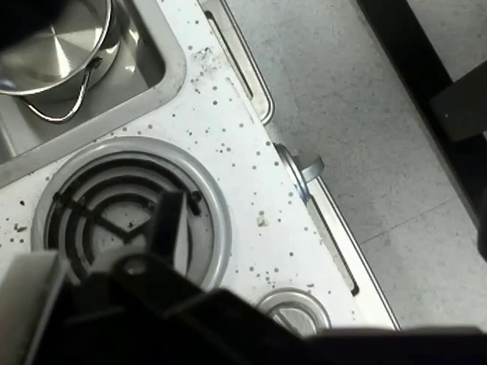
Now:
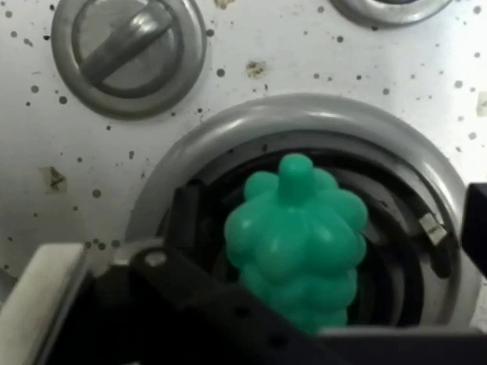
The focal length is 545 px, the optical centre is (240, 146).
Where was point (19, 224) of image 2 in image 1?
out of view
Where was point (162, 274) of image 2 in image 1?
on the gripper
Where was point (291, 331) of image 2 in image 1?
on the gripper
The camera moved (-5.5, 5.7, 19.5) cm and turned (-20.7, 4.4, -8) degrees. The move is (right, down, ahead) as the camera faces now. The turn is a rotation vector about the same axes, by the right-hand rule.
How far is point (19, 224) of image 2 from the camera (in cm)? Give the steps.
In image 1: out of view, so can't triangulate
Estimated depth ≈ 21.0 cm
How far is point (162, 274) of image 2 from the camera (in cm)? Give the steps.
In image 1: it moves with the camera, so can't triangulate
Estimated depth ≈ 11.1 cm
